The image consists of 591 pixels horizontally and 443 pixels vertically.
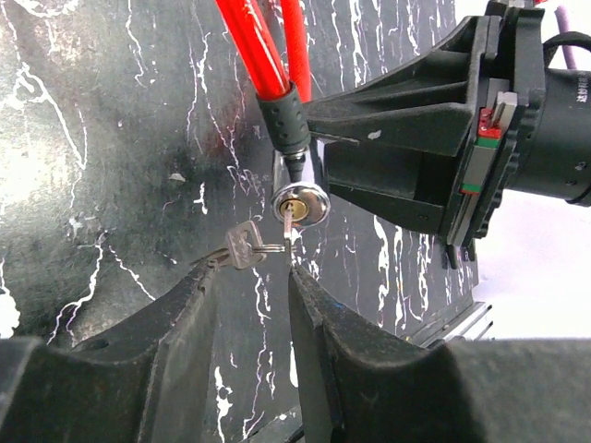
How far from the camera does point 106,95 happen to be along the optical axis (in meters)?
0.161

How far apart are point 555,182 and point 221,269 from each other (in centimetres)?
16.0

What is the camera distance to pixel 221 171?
8.41 inches

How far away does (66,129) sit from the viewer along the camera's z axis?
146mm

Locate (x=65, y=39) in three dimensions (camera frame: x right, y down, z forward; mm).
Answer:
(-90, -71, 148)

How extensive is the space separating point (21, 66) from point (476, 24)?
0.669 ft

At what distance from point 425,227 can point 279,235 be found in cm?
9.1

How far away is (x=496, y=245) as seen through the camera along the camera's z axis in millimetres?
704

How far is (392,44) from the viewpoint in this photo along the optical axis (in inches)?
17.43

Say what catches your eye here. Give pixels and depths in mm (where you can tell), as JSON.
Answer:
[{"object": "tiny flat silvery metal key", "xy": [245, 247]}, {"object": "smooth round chrome lock cylinder", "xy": [300, 203], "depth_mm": 162}]

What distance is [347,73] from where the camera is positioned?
1.139 ft

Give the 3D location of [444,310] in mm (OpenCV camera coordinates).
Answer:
(190, 115, 530)

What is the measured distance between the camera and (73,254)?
145 millimetres

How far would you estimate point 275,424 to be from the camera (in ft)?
0.777

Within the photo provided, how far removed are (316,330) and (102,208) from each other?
113 mm

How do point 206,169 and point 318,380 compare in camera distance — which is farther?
point 206,169

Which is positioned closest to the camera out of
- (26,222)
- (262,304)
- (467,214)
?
(26,222)

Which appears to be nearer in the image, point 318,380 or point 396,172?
point 318,380
